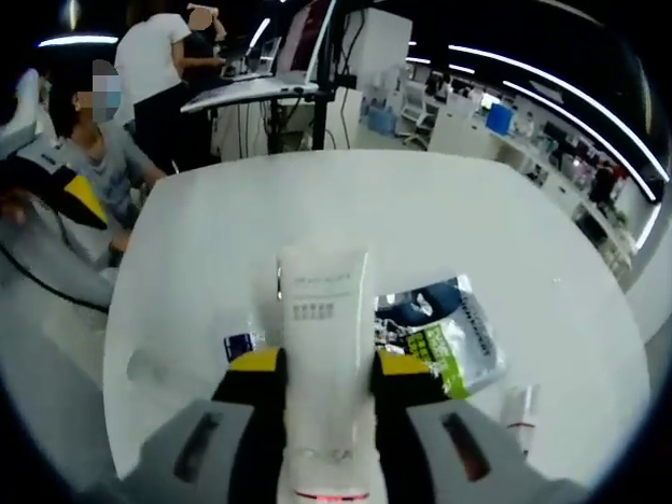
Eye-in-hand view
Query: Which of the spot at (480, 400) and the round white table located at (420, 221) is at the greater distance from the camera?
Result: The round white table located at (420, 221), I'd say.
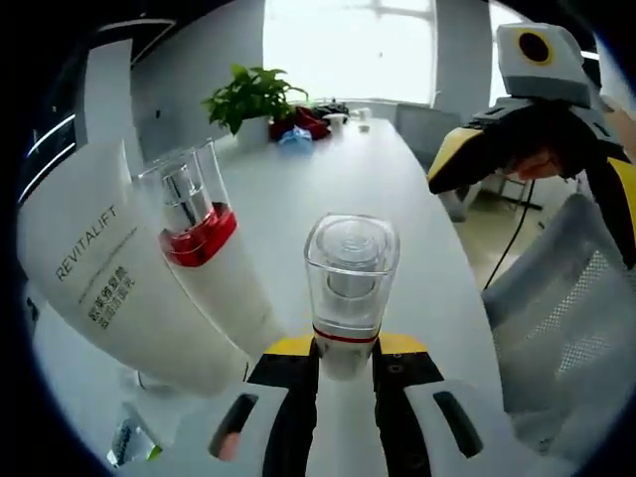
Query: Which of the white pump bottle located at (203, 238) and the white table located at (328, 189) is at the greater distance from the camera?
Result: The white table, I'd say.
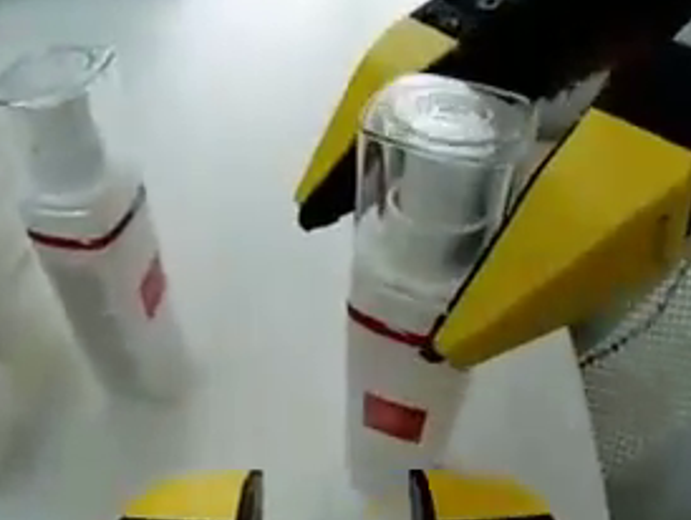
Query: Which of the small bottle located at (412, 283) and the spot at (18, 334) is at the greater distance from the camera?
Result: The spot at (18, 334), I'd say.
